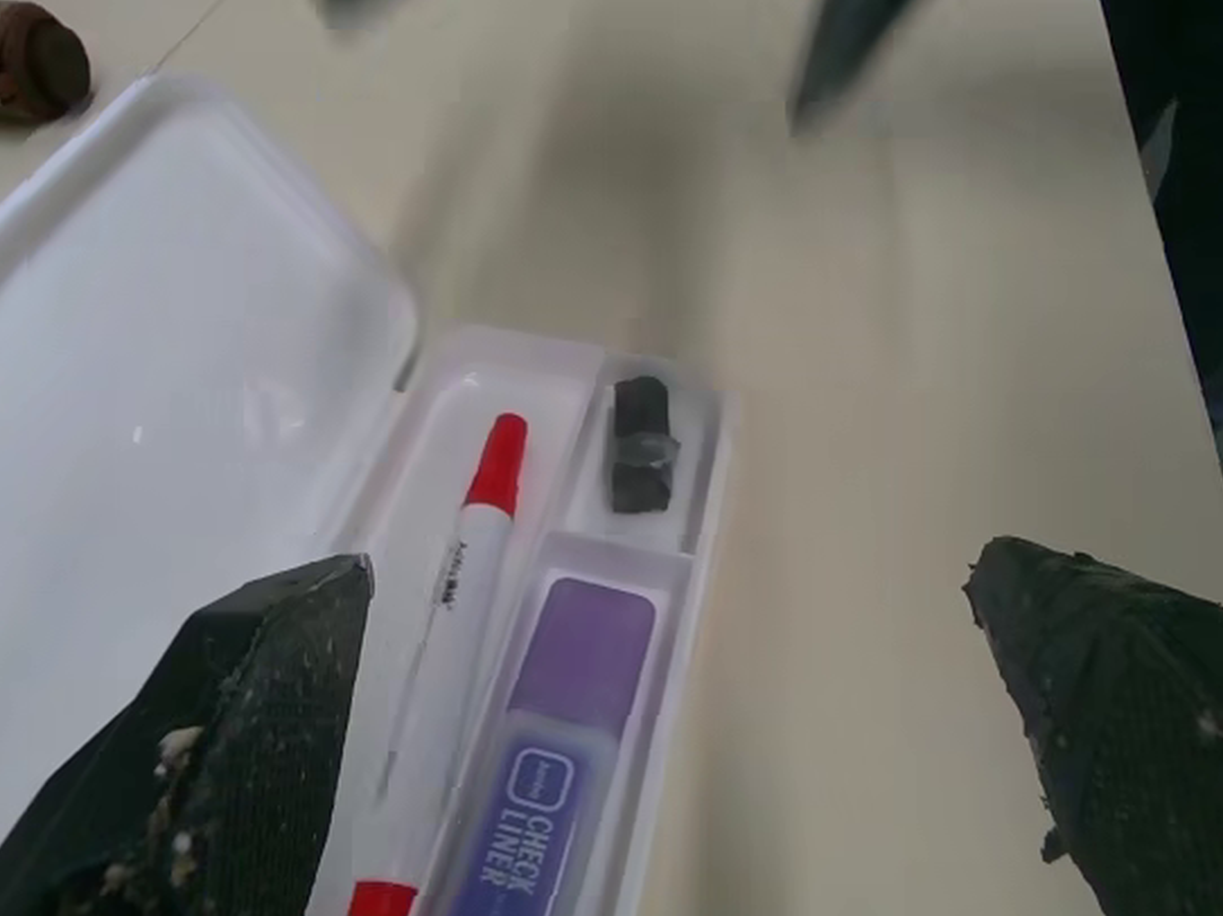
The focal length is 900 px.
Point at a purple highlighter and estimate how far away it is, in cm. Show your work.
Pixel: (511, 883)
Opposite edges: (473, 802), (592, 837)
Span in pixels = sqrt((592 - 473)**2 + (837 - 802)**2) = 124 px
Actual span ~ 2.4 cm
Depth = focal length * actual span / span in pixels = 900 * 2.4 / 124 = 17.4 cm
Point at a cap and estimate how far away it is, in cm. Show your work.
Pixel: (587, 650)
Opposite edges: (534, 639), (643, 669)
Span in pixels = sqrt((643 - 534)**2 + (669 - 639)**2) = 113 px
Actual span ~ 2.5 cm
Depth = focal length * actual span / span in pixels = 900 * 2.5 / 113 = 19.9 cm
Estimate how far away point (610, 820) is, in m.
0.19
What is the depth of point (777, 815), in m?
0.19
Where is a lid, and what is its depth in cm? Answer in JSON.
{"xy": [141, 375], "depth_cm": 19.0}
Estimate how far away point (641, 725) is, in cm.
20.0
